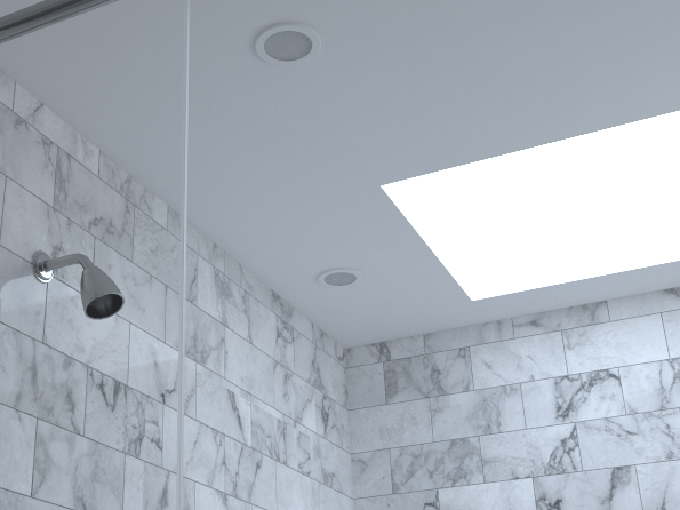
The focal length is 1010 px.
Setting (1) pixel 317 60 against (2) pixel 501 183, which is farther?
(1) pixel 317 60

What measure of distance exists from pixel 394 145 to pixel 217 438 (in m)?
1.89

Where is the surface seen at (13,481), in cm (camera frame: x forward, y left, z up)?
(456, 151, -105)

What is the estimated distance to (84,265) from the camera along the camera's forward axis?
525cm

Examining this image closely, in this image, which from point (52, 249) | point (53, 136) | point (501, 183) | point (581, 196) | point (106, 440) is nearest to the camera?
point (501, 183)

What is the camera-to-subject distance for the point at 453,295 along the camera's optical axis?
20.0 feet

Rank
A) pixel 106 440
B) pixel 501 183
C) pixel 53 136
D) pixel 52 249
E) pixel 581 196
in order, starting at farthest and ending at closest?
pixel 581 196 > pixel 53 136 > pixel 52 249 > pixel 106 440 > pixel 501 183

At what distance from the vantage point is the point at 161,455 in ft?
16.4

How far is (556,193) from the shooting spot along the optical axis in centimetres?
631

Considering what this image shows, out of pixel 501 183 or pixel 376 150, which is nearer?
pixel 501 183

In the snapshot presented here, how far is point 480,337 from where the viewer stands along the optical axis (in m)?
6.17

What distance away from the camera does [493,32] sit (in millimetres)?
5497

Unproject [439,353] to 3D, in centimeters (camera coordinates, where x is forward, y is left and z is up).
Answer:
(619, -60, -60)

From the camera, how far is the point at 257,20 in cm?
568

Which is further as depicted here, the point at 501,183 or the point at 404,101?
the point at 404,101

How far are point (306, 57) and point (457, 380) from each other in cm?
207

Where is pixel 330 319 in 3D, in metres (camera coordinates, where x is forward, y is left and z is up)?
(6.25, 0.06, -0.40)

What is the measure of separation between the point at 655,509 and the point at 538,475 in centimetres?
61

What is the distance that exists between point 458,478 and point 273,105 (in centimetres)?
233

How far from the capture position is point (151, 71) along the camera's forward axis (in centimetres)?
577

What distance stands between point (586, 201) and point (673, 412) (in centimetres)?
137

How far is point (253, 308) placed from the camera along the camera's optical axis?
595cm

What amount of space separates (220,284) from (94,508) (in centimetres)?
166
